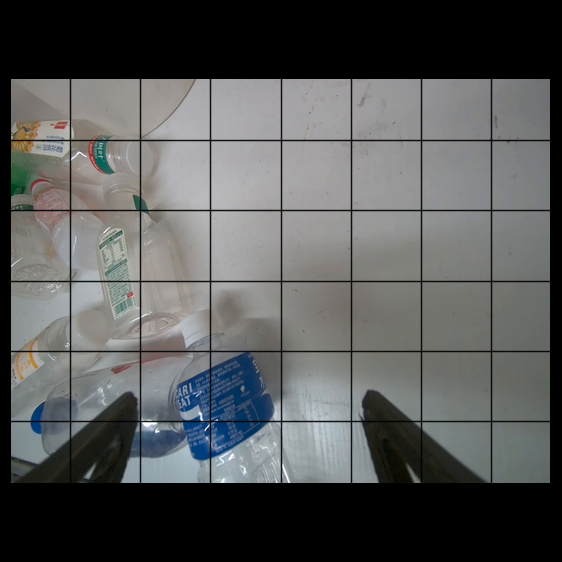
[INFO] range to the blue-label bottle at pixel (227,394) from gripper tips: 0.059 m
